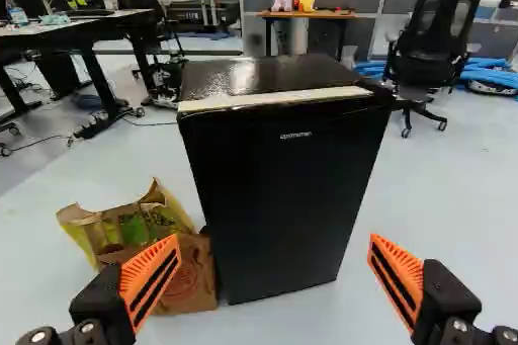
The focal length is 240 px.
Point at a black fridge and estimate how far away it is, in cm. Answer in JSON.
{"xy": [283, 132], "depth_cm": 49.7}
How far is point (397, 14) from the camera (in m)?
2.706
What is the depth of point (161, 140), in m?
1.920
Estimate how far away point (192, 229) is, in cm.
113.3
